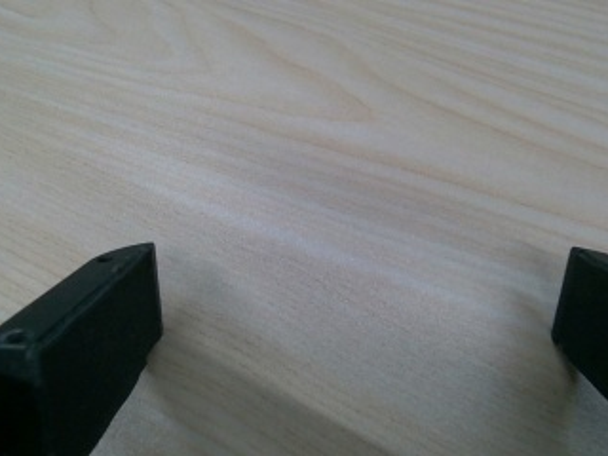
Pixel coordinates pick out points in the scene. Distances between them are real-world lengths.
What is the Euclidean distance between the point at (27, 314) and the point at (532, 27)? 17.1 centimeters
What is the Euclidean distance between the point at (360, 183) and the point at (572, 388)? 7.1 centimeters
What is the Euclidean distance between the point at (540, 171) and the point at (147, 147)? 11.6 centimeters
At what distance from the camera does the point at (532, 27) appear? 14.5 centimeters
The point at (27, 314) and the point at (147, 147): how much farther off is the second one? 6.6 centimeters
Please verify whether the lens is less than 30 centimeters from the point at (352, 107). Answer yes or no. yes
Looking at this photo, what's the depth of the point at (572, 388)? 9.1 centimeters
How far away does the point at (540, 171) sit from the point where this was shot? 11.7 centimeters
